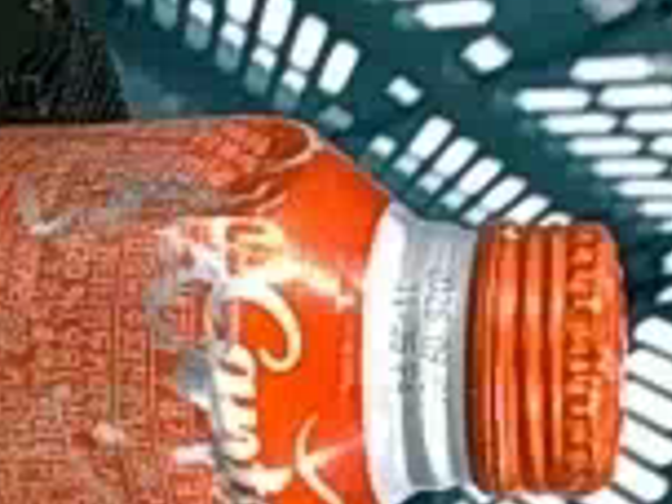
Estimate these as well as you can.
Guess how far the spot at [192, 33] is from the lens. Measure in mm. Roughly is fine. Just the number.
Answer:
371
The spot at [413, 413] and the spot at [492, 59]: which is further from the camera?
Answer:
spot at [492, 59]
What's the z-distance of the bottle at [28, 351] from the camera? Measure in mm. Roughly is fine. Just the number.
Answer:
128
